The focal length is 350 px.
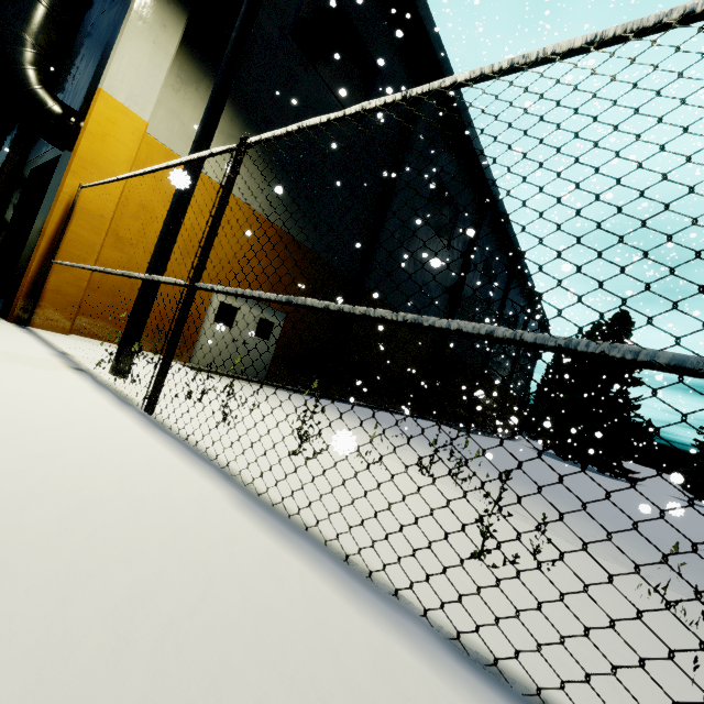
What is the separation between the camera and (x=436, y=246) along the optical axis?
2025cm

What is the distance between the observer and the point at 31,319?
22.8ft

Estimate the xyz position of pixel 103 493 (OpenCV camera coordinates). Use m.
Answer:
(-1.27, 0.72, 1.80)

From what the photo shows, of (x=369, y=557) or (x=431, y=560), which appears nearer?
(x=369, y=557)

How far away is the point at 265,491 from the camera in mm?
2496

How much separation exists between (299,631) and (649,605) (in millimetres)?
2861

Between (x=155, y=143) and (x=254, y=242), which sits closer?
(x=155, y=143)

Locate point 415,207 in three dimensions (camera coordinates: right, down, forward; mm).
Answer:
(3184, -7281, 17719)

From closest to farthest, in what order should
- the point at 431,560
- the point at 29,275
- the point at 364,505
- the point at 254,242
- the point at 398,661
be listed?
the point at 398,661 → the point at 431,560 → the point at 364,505 → the point at 29,275 → the point at 254,242

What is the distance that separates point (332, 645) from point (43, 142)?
17.3m

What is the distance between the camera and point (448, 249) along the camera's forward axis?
2150cm

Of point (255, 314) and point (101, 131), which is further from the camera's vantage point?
point (255, 314)

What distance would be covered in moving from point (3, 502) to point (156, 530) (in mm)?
619

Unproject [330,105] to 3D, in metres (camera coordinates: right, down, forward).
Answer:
(-0.75, -8.60, 12.26)

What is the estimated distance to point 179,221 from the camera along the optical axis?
5.03m

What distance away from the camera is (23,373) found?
353 centimetres

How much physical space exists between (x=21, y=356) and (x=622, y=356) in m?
5.73

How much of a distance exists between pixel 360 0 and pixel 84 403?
10807 millimetres

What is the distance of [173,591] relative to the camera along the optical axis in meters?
1.29

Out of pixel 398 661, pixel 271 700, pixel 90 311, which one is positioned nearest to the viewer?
pixel 271 700

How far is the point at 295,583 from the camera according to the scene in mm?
1553

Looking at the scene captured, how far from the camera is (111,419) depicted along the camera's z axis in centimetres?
297

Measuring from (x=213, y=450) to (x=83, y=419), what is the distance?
1.00m
